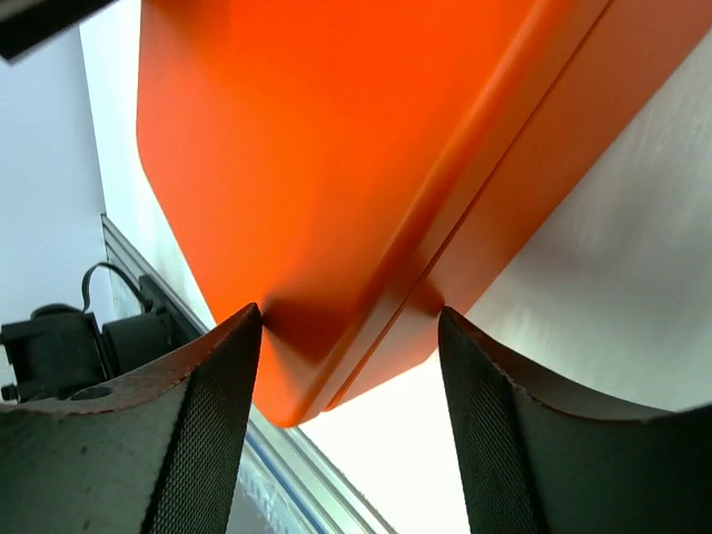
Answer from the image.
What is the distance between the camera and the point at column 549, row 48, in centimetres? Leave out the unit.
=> 7.1
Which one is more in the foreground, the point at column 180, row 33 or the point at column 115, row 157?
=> point at column 180, row 33
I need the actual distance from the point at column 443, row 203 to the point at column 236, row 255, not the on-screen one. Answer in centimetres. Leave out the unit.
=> 9.2
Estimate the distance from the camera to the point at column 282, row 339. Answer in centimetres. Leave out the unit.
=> 13.9
